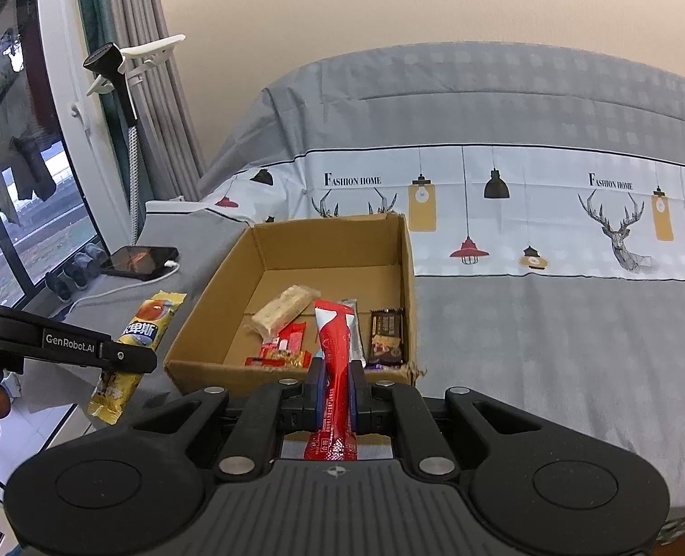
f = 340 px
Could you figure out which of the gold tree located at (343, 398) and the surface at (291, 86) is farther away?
no gold tree in this image
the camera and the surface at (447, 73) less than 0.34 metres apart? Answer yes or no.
no
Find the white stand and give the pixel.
(127, 69)
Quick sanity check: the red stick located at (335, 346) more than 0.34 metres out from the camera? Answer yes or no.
no
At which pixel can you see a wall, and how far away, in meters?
(386, 19), 0.69 metres
